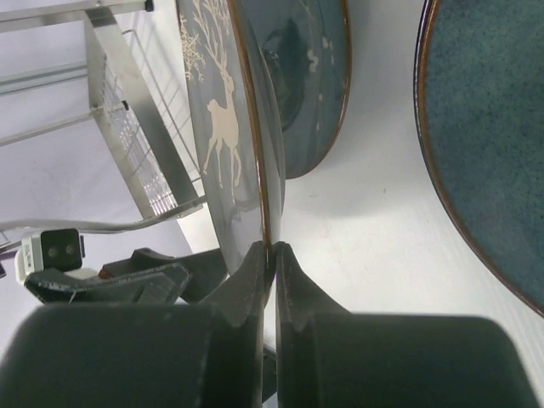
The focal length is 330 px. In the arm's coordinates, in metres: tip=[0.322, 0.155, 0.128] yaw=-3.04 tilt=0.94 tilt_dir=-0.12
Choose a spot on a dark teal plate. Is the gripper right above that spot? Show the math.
Dark teal plate: pixel (478, 87)
Going straight down, the gripper lands at: (423, 162)
Gap right in the image ≈ 0.025 m
Gap up in the image ≈ 0.061 m
Image right, in the arm's axes = (cos(yaw), sin(yaw)) = (cos(-3.04), sin(-3.04)) = (-0.995, -0.101)
Image up, in the arm's axes = (-sin(yaw), cos(yaw)) = (0.101, -0.995)
Move = gap right × image right + gap up × image up = 0.025 × (-0.995, -0.101) + 0.061 × (0.101, -0.995) = (-0.019, -0.063) m
New position = tip + move = (0.322, 0.155) + (-0.019, -0.063) = (0.303, 0.092) m
Length of the move = √((-0.019)² + (-0.063)²) = 0.066 m
Lined up (within 0.02 m)? 0.066 ≥ 0.02, so no
